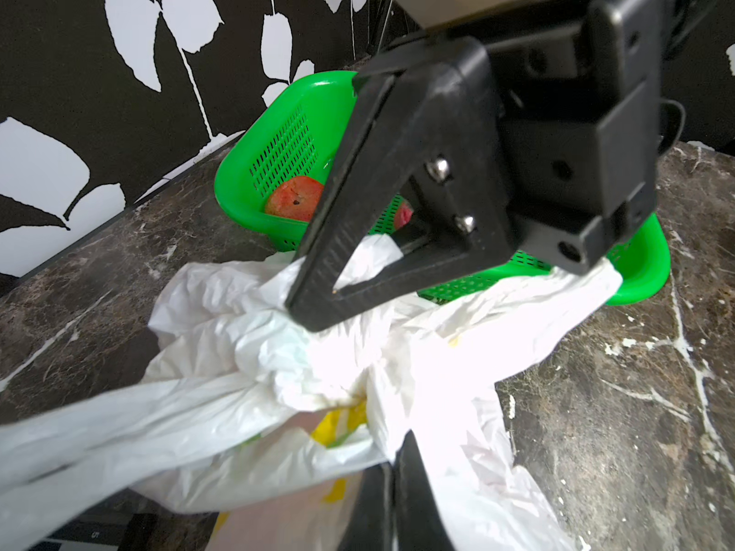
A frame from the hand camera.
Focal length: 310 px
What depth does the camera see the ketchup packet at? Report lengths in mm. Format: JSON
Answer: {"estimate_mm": null}
Please tell me the depth of the spot at column 421, row 380 as seen from the camera. Report lengths in mm. Format: JSON
Answer: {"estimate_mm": 92}
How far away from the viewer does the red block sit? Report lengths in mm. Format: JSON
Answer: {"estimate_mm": null}
camera to the spot at column 183, row 81 distance pls
Report lengths in mm. Format: JSON
Answer: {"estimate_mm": 414}
